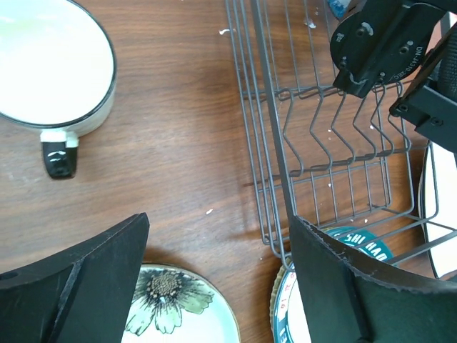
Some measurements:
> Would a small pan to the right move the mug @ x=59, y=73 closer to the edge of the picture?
yes
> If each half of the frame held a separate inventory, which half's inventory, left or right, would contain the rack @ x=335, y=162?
right
